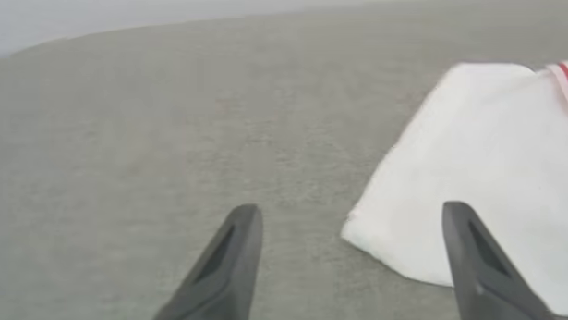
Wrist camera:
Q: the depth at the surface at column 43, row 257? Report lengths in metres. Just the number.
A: 0.222
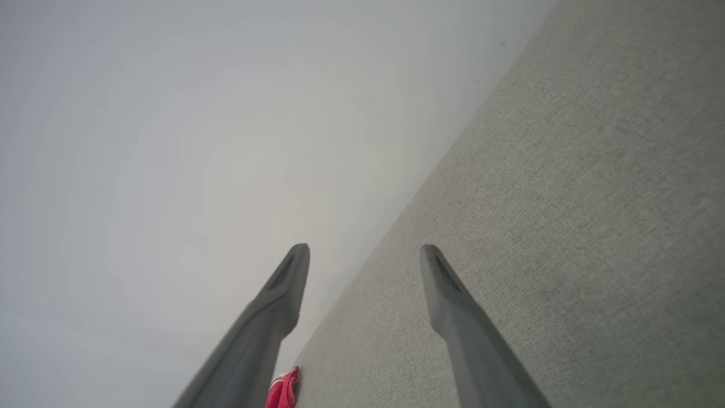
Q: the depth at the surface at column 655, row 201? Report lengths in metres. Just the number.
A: 0.133
